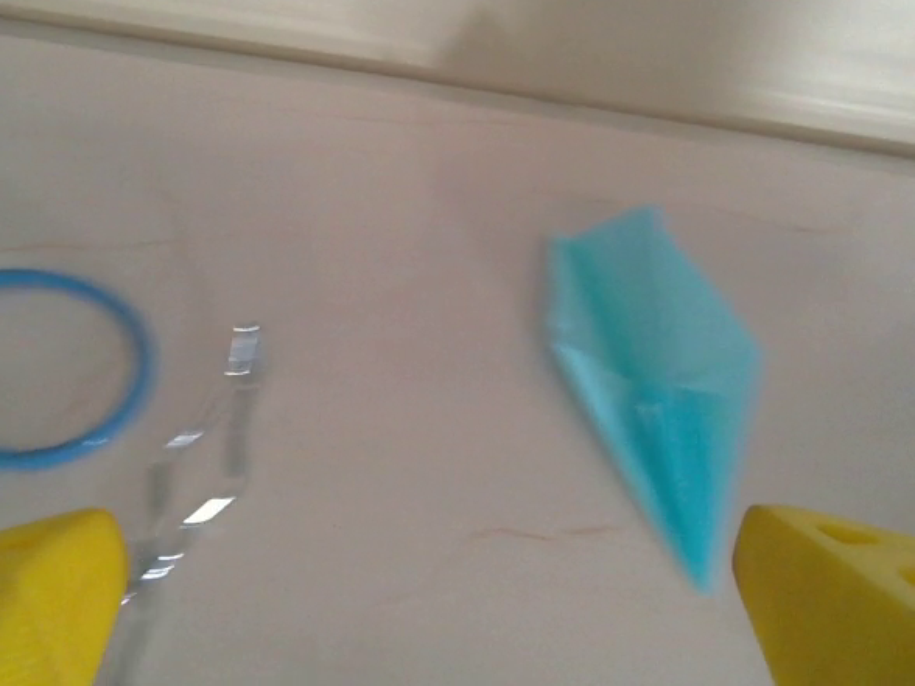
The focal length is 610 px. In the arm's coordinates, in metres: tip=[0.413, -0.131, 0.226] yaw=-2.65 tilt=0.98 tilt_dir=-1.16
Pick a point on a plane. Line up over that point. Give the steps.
Plane: pixel (657, 383)
Going straight down, the gripper lands at: (377, 622)
Gap right in the image ≈ 0.148 m
Gap up in the image ≈ 0.114 m
Image right, in the arm's axes = (cos(yaw), sin(yaw)) = (cos(-2.65), sin(-2.65)) = (-0.882, -0.472)
Image up, in the arm's axes = (-sin(yaw), cos(yaw)) = (0.472, -0.882)
Move = gap right × image right + gap up × image up = 0.148 × (-0.882, -0.472) + 0.114 × (0.472, -0.882) = (-0.077, -0.170) m
New position = tip + move = (0.413, -0.131) + (-0.077, -0.170) = (0.336, -0.301) m
Length of the move = √((-0.077)² + (-0.170)²) = 0.187 m
Already lined up (within 0.02 m)? 0.187 ≥ 0.02, so no
